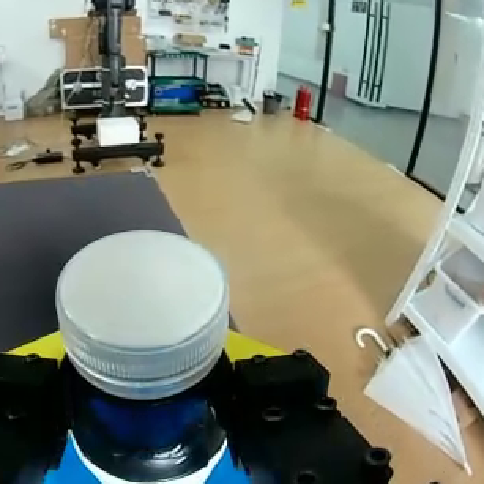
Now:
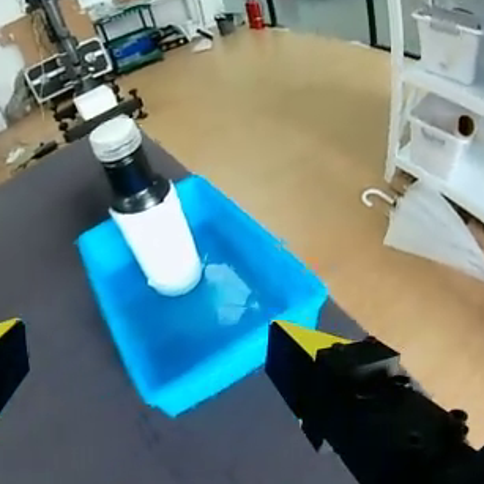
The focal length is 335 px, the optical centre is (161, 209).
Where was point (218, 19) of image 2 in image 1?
[266, 96]
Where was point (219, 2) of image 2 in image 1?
[273, 79]
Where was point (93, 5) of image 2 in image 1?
[153, 35]
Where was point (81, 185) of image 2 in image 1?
[57, 243]
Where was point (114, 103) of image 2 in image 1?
[135, 139]
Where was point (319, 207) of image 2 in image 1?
[308, 331]
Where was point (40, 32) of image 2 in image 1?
[92, 38]
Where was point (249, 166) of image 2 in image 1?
[249, 260]
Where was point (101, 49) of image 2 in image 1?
[144, 81]
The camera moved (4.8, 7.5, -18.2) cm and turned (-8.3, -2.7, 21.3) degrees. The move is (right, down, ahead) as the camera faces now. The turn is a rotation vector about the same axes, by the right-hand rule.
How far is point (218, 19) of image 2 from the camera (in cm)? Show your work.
Same point in image 1: (266, 96)
Lens distortion: too large to triangulate
Depth ≈ 387.7 cm
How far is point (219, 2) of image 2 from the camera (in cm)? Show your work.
Same point in image 1: (273, 79)
Lens distortion: too large to triangulate
Depth ≈ 425.0 cm
